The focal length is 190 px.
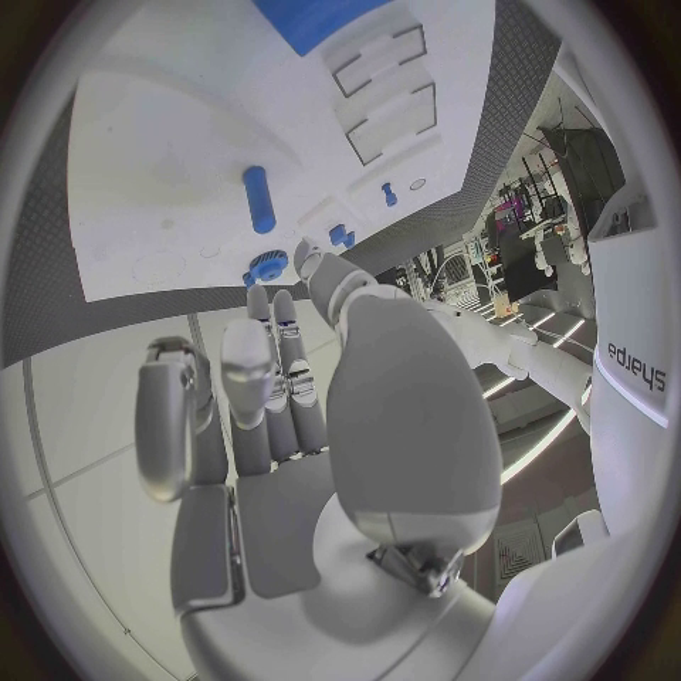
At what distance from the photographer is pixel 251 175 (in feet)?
0.36

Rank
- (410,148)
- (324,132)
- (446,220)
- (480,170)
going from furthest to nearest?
(446,220), (480,170), (410,148), (324,132)

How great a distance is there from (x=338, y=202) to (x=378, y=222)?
0.358 feet

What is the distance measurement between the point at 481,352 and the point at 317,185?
1.525 feet

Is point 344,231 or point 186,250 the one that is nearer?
point 186,250

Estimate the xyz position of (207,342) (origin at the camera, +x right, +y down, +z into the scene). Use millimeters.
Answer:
(-732, 12, 971)

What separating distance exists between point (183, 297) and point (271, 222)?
0.26 m

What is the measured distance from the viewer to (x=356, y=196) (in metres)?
0.20

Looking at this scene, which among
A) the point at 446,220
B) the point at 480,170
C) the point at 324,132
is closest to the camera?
the point at 324,132

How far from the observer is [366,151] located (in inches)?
4.70

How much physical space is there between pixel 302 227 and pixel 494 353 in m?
0.49

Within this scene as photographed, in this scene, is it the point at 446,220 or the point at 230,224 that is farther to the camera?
the point at 446,220

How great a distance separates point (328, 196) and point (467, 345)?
406 millimetres

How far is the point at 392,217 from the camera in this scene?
285 mm

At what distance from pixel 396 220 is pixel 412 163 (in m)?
0.14

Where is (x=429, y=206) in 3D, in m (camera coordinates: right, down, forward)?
(0.171, -0.192, 0.286)

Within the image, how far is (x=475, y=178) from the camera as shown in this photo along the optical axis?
0.714 feet

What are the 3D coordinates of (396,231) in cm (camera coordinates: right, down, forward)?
(13.1, -18.1, 36.2)

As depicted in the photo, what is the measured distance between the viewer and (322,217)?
0.22 m

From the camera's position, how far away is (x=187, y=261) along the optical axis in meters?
0.18

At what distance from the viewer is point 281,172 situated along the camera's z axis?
132mm

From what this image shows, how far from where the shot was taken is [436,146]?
142mm

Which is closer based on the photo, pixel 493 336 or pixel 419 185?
pixel 419 185
